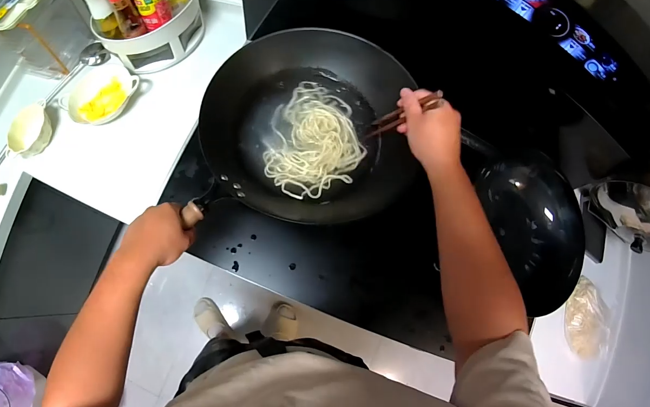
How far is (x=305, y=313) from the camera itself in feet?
4.31

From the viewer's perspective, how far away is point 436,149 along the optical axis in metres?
0.37

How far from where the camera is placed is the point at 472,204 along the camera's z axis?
36.0cm

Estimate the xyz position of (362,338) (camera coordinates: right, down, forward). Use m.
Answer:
(0.185, 0.613, 1.438)

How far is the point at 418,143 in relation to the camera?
0.39 metres

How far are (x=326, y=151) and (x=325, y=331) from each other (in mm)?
989

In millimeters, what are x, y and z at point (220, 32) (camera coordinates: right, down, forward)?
(-237, -425, 709)

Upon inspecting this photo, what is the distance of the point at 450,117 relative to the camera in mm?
381

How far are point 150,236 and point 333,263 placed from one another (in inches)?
13.94

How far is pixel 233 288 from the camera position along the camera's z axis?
1318 mm

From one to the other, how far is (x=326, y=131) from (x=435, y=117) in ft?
0.82

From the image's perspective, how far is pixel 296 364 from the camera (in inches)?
13.64

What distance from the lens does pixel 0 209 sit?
0.52 meters

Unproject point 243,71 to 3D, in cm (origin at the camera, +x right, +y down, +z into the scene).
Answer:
(-13.2, -23.0, 53.0)

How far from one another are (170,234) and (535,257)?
693 millimetres

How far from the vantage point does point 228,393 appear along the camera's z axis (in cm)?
28.9
